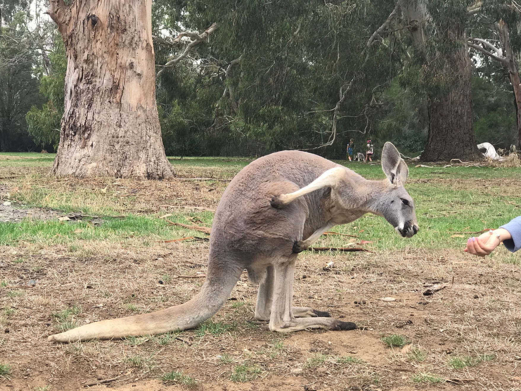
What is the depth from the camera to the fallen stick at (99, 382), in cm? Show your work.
Opposite edges: (83, 386), (118, 378)
Actual span across the view ≈ 16.7 cm
Apparent span = √((118 - 83)² + (386 - 378)²) = 36 px
Focal length ≈ 590 px
Depth = focal length × actual span / apparent span = 590 × 16.7 / 36 = 273.7 cm
